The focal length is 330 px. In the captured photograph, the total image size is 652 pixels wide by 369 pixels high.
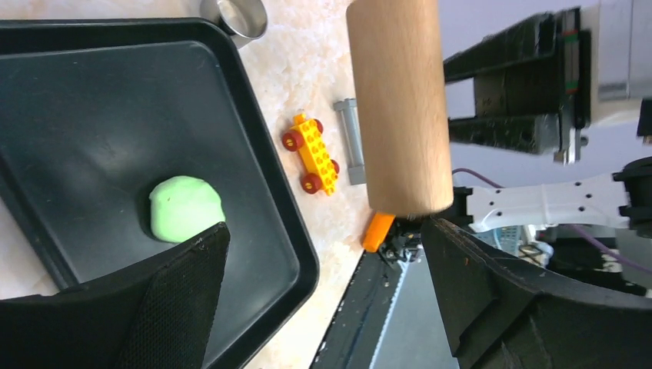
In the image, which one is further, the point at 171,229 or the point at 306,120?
the point at 306,120

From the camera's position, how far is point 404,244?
627mm

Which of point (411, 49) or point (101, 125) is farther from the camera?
point (101, 125)

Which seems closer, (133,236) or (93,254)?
(93,254)

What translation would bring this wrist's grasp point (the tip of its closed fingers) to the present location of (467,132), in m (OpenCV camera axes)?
(0.088, -0.053, 0.066)

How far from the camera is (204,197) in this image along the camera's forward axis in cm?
32.4

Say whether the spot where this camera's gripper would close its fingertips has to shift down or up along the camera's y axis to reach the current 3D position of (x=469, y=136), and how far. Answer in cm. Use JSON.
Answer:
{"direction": "up", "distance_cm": 5.1}

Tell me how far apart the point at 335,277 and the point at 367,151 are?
37.6cm

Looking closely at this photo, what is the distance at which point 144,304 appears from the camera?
78 millimetres

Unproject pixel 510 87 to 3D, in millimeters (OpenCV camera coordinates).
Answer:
(113, -62, 208)

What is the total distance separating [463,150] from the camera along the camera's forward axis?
86.4 cm

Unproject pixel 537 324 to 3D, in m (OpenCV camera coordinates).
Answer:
(0.044, 0.030, 0.070)

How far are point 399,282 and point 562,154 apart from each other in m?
0.484

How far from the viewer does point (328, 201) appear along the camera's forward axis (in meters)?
0.504

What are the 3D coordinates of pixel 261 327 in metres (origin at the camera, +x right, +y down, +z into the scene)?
(-0.080, 0.162, 0.373)

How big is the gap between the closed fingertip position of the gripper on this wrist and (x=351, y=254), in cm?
39.6

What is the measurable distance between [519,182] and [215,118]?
2.512 ft

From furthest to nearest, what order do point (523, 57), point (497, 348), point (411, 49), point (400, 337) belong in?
point (400, 337) → point (523, 57) → point (411, 49) → point (497, 348)

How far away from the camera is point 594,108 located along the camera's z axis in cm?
16.8

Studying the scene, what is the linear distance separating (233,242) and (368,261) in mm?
267

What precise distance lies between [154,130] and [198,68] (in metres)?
0.090

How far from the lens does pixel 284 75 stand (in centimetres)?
46.2

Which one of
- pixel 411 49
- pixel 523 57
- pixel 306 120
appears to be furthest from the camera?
pixel 306 120

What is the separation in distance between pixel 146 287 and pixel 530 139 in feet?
0.624

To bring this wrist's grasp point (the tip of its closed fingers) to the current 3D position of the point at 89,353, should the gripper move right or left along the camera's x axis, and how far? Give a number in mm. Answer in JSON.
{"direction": "left", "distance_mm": 45}

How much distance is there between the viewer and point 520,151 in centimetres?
18.8

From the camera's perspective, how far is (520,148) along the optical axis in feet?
0.615
